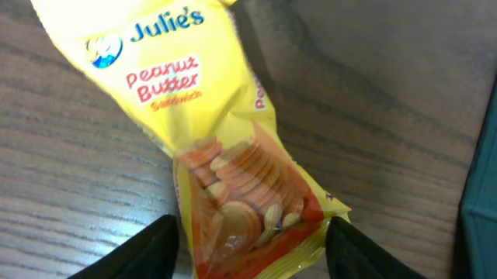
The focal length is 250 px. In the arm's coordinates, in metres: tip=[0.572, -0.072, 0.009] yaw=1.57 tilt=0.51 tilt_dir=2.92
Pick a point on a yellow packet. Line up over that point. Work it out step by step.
Yellow packet: at (156, 49)
Where the gripper would land: (248, 228)
Gap right in the picture: about -0.029 m
Gap up in the picture: about 0.058 m
Picture right, in the arm's axes = (cos(yaw), sin(yaw)) = (cos(1.57), sin(1.57)) = (0.001, 1.000)
Picture up, in the arm's axes = (-sin(yaw), cos(yaw)) = (-1.000, 0.001)
Move = gap right * picture right + gap up * picture up = -0.029 * (0.001, 1.000) + 0.058 * (-1.000, 0.001) = (-0.058, -0.029) m
New position = tip + move = (0.572, -0.072) + (-0.058, -0.029) = (0.514, -0.101) m
Distance to move = sqrt((-0.058)^2 + (-0.029)^2) = 0.065 m
Lined up to begin with (within 0.02 m)? 0.065 >= 0.02, so no
